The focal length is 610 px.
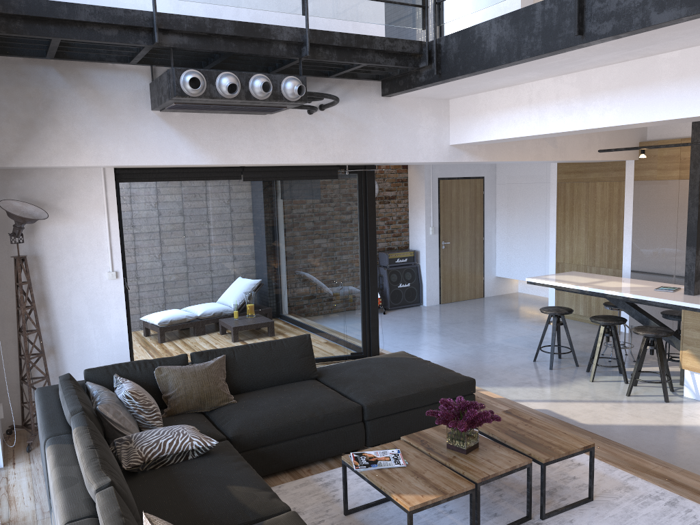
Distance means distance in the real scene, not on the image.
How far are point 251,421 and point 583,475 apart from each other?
83.4 inches

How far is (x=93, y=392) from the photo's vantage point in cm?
377

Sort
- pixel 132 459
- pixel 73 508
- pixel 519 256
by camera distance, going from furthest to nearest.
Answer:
pixel 519 256
pixel 132 459
pixel 73 508

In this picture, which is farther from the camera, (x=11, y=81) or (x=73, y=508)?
(x=11, y=81)

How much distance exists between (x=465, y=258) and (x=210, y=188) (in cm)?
562

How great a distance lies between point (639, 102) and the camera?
4307mm

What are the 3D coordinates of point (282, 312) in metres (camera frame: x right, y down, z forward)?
(-0.70, 0.42, 6.32)

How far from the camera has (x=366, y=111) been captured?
5.62 m

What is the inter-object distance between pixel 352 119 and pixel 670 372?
4209 millimetres

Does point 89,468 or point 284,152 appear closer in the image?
point 89,468

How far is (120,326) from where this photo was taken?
512 centimetres

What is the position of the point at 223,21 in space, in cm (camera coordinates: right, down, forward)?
(-87, -172, 416)

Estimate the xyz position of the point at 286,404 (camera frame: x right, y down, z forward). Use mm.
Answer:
(-436, 904, 4134)

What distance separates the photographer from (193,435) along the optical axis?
11.1 feet

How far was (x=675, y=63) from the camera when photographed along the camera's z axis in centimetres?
405

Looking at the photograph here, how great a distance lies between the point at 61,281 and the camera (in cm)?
486

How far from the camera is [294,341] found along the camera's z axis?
472cm

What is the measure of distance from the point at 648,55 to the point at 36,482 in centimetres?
498

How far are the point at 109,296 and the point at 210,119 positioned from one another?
168 centimetres

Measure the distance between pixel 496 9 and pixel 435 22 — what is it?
1.42 meters

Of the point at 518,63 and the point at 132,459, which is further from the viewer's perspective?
the point at 518,63

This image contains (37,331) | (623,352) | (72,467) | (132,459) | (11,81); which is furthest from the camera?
(623,352)

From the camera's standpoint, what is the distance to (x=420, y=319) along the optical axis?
920 centimetres
